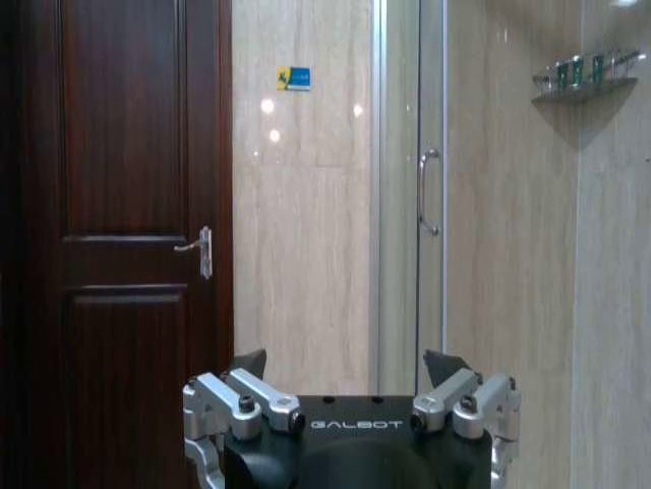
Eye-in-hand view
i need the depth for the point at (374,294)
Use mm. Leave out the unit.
1229
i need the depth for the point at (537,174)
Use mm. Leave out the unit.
1309
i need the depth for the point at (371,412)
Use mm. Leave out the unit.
140
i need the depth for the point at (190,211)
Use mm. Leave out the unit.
1250
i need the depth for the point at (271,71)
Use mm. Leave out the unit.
1185
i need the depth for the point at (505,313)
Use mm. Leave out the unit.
1306
